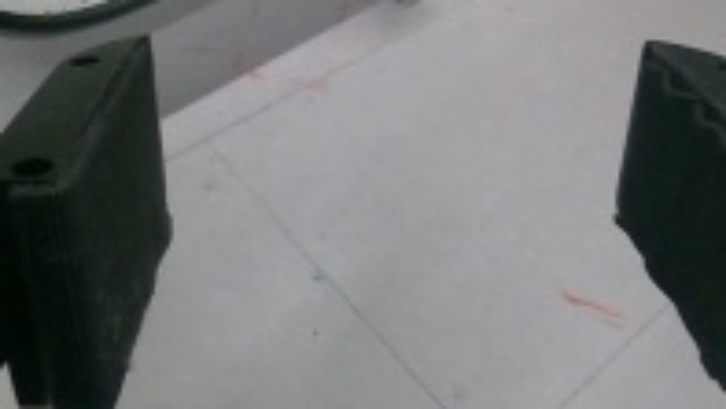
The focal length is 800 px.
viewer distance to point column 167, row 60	0.193 m
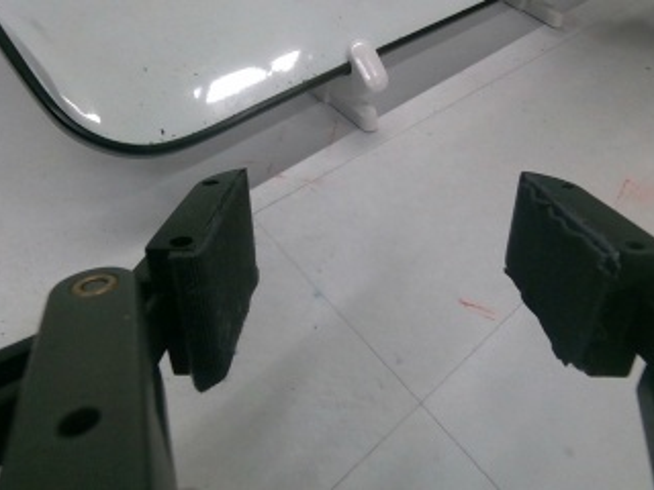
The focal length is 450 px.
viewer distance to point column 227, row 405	0.134 m
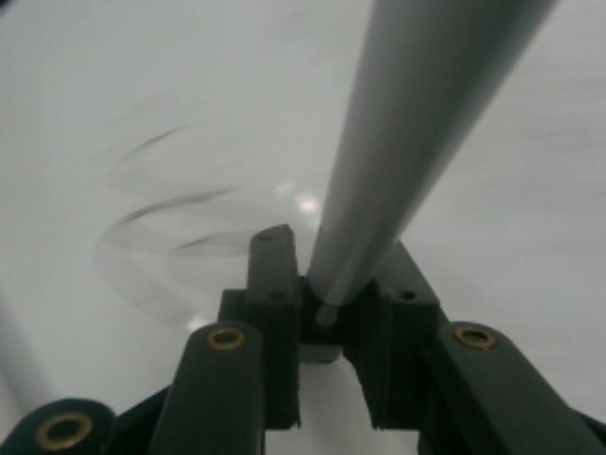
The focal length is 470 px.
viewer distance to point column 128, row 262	0.145 m
